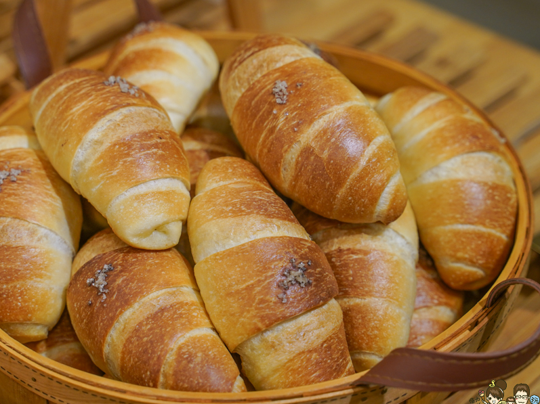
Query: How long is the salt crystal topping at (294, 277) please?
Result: Physically, the salt crystal topping at (294, 277) is about 0.9 inches in length.
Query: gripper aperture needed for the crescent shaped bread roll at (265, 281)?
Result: The real width of the crescent shaped bread roll at (265, 281) is roughly 2.4 inches.
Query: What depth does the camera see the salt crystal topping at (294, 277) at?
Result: The salt crystal topping at (294, 277) appears at a camera distance of 13.5 inches.
